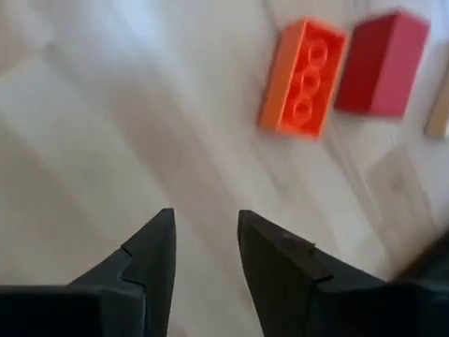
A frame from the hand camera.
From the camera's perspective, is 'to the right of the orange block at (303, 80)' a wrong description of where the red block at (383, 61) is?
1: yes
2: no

2

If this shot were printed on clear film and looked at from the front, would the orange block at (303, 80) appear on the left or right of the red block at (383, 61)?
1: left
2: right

1

